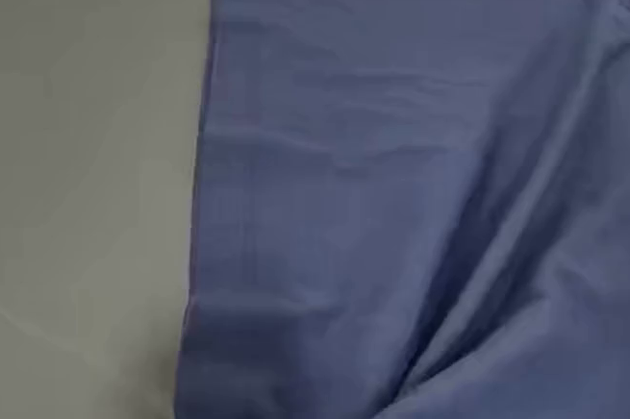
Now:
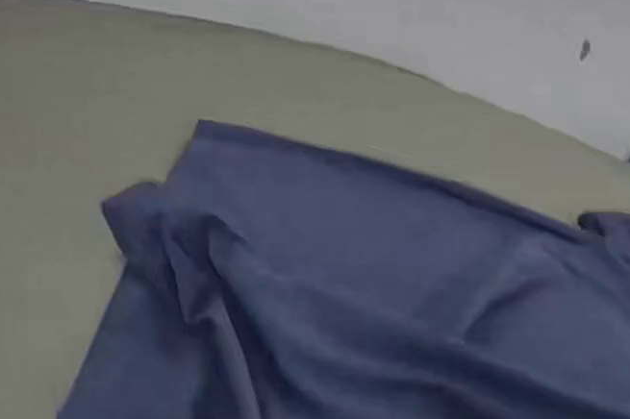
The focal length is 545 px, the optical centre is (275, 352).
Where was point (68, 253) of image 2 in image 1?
[133, 62]
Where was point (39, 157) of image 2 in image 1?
out of view
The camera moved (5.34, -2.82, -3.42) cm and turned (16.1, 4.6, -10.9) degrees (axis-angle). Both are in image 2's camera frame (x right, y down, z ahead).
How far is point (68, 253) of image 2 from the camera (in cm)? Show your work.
In image 1: (133, 62)
Lens distortion: too large to triangulate
Depth by eye ≈ 31.1 cm
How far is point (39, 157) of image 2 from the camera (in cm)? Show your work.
In image 1: out of view, so can't triangulate
Depth by eye ≈ 38.5 cm
